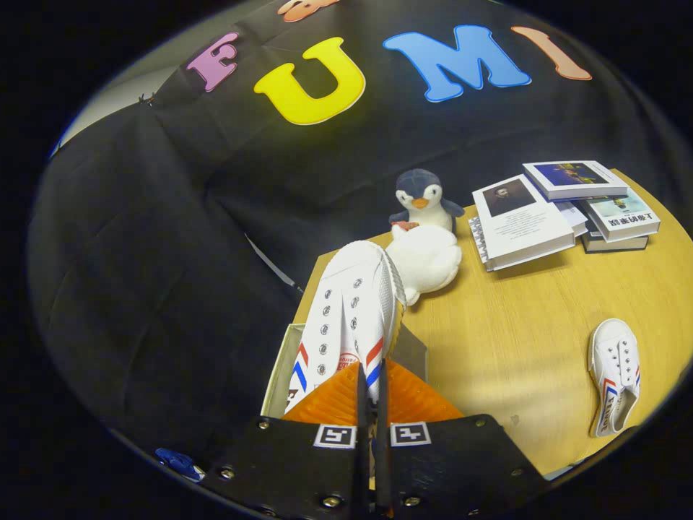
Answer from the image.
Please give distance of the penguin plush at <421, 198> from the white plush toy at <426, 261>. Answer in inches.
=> Approximately 6.4in
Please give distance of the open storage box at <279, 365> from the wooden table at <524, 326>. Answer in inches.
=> Approximately 16.1in
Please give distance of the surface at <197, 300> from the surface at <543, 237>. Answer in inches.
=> Approximately 42.0in
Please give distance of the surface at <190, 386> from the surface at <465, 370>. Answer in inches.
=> Approximately 37.4in
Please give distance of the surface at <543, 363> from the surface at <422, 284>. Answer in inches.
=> Approximately 11.4in
